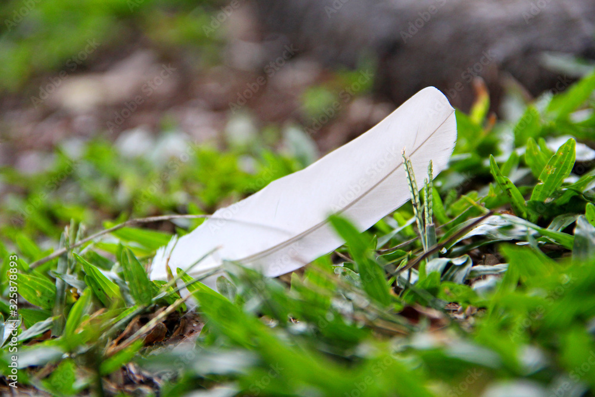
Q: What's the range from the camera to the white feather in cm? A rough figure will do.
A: 21 cm.
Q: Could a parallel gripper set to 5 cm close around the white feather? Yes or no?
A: Yes.
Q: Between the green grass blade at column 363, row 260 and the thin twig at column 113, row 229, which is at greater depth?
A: The thin twig.
